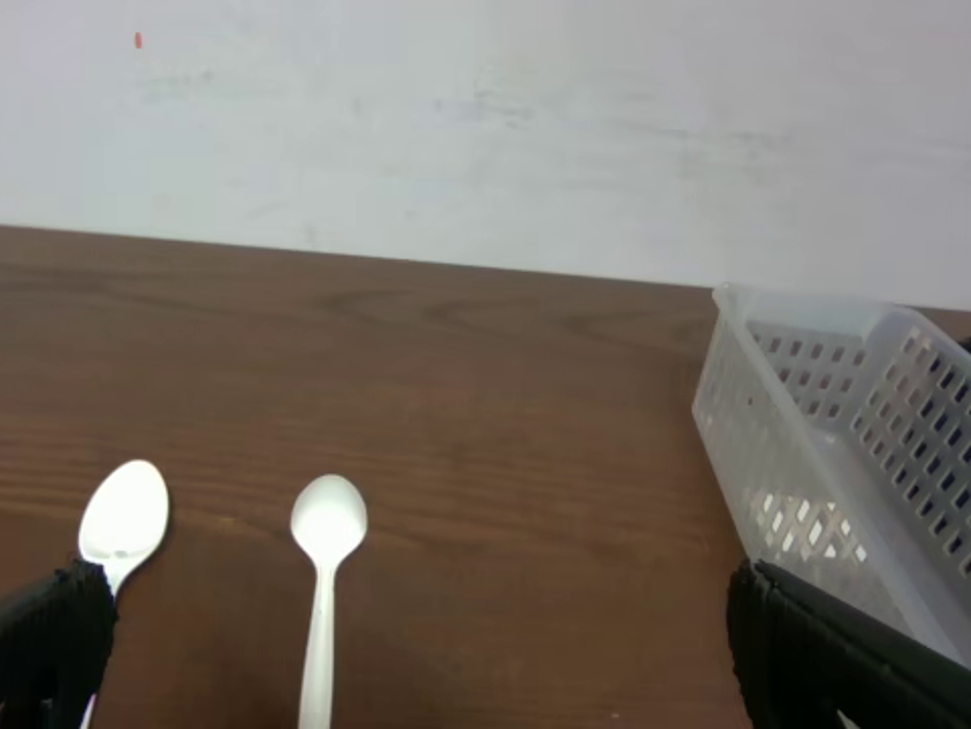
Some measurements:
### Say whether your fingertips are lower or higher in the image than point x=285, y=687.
Higher

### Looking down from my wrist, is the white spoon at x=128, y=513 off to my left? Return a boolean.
True

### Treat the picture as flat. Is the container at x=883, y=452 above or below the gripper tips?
Above

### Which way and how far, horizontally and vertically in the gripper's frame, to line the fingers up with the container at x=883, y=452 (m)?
0.287 meters right, then 0.151 meters down

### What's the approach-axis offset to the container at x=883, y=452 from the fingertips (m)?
Approximately 0.265 meters

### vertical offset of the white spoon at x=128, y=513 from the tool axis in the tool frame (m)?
0.124 meters down

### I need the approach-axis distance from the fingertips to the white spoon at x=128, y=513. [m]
Approximately 0.173 meters

